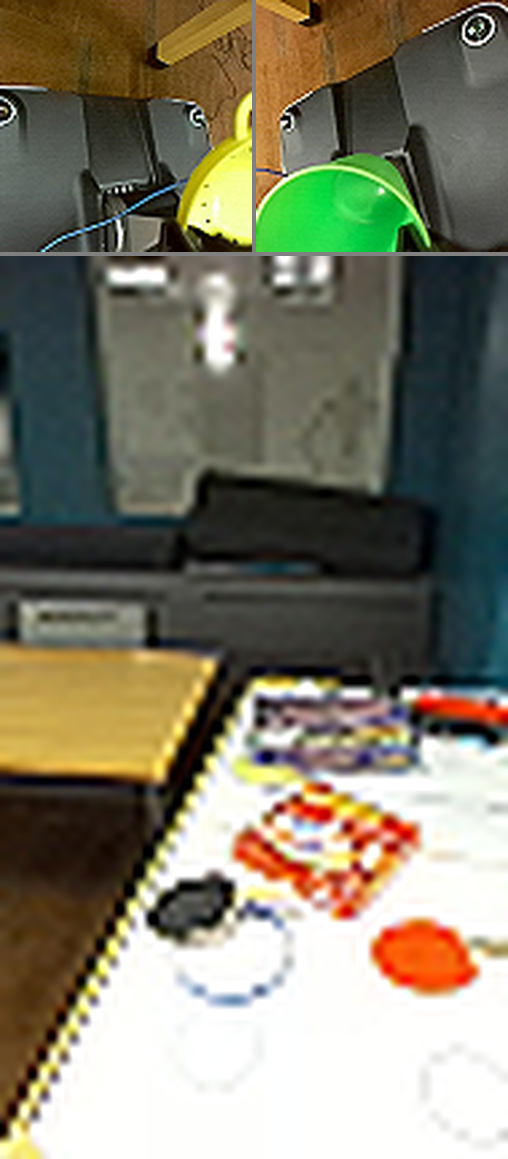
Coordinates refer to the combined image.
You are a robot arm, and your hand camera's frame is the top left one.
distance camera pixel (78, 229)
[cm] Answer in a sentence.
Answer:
It's 47.2 centimeters away.
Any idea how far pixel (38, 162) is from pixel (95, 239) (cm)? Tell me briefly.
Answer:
Around 18.5 centimeters.
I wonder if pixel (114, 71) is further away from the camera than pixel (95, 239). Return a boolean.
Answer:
True
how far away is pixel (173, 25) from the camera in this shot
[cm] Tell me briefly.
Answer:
Depth: 120.4 centimeters.
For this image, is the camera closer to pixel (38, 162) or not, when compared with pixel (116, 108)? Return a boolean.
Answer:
True
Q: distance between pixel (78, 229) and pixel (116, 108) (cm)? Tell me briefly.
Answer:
Around 32.2 centimeters, point to point.
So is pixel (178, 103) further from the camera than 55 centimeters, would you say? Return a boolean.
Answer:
True
